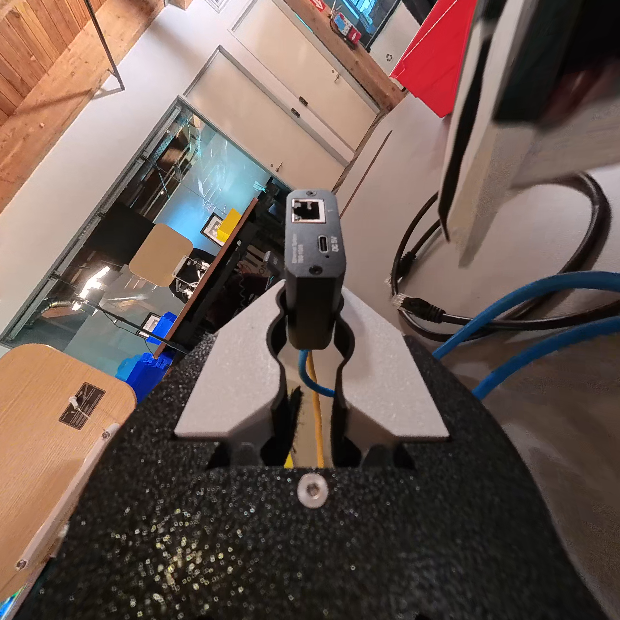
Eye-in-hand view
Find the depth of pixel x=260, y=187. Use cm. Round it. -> About 401 centimeters
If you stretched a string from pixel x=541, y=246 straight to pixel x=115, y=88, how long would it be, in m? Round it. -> About 4.76 meters
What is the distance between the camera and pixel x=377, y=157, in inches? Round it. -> About 24 inches
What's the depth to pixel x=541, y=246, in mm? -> About 166 millimeters
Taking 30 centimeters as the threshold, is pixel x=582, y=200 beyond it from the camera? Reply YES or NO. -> NO
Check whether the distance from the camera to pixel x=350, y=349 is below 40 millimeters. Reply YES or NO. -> NO
